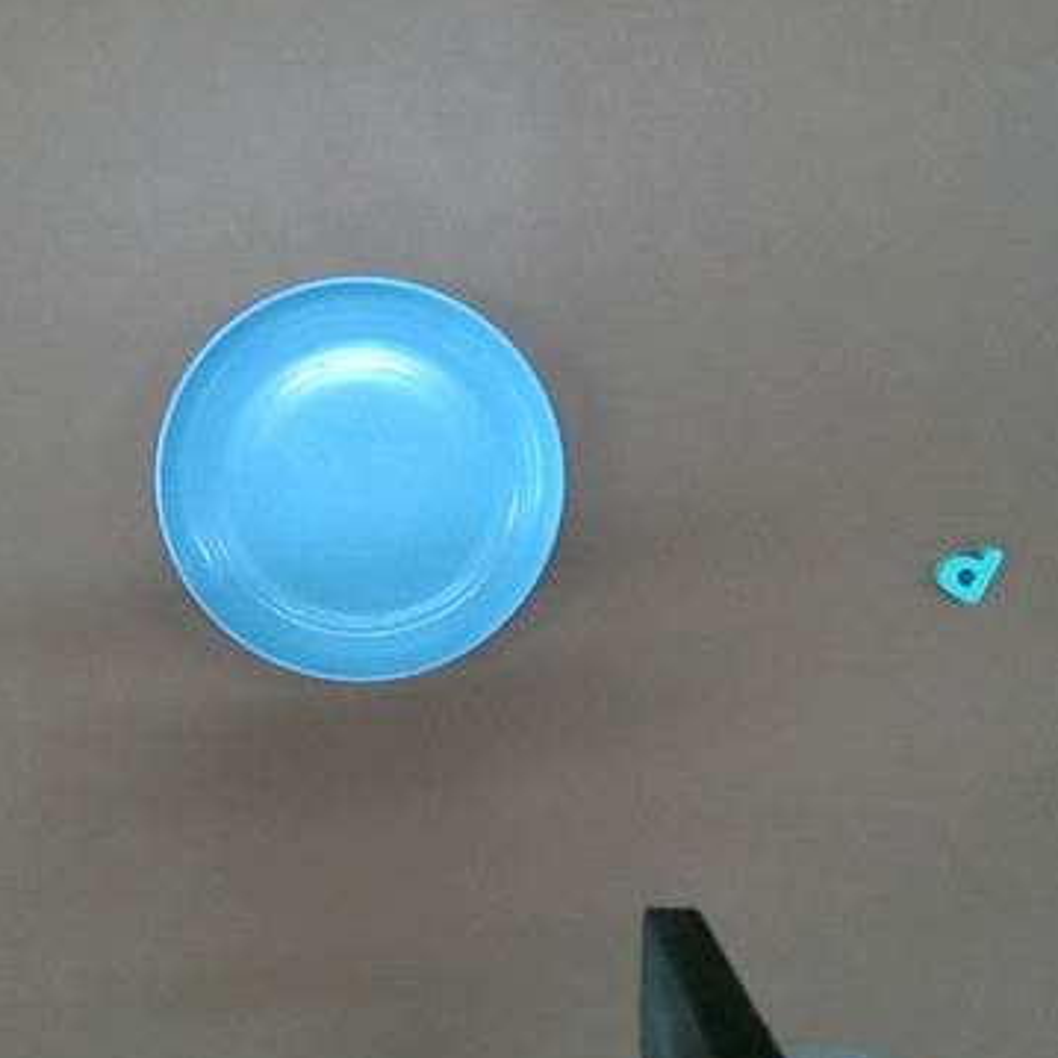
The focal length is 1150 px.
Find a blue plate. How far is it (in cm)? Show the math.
Pixel: (358, 475)
Edges: (154, 480), (564, 480)
Span in the image = 564 - 154 = 410 px
Physical span ≈ 19.7 cm
Depth = focal length · physical span / span in the image = 1150 · 19.7 / 410 = 55.3 cm
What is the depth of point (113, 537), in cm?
57.6
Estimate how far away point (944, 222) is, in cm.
56.0
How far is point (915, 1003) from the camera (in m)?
0.62
